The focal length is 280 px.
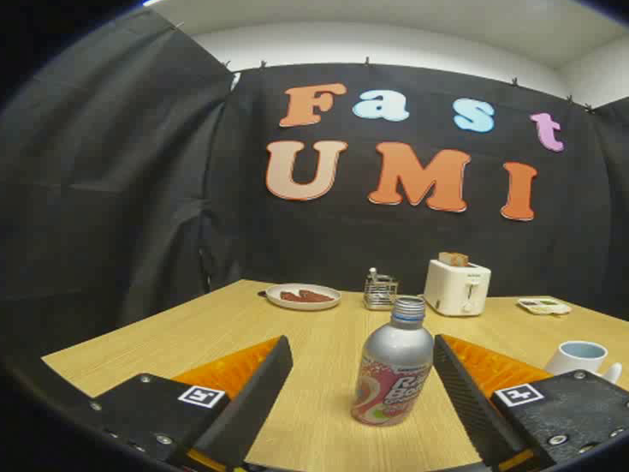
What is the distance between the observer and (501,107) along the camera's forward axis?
71.2 cm

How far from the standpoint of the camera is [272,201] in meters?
0.883

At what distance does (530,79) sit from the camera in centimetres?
78.5

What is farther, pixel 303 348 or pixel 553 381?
pixel 303 348

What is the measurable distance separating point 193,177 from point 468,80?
1029 mm

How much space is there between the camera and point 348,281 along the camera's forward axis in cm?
83.0

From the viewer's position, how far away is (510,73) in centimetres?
80.7

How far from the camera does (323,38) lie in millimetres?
966

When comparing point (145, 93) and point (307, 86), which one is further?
point (307, 86)

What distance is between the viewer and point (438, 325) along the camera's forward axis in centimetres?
51.3

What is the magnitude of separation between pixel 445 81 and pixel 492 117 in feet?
0.715

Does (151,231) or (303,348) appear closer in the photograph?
(303,348)

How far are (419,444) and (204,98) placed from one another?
1.112 metres

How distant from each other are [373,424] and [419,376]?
0.273 feet

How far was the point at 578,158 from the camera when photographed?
0.641m

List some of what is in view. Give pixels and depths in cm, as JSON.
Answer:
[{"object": "bench", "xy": [314, 421], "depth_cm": 22.1}, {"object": "juice bottle", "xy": [393, 373], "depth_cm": 19.2}]

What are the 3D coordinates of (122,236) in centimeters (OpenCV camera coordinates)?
(-53.9, -0.5, 65.0)

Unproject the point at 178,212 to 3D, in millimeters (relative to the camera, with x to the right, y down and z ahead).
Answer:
(-442, -86, 830)
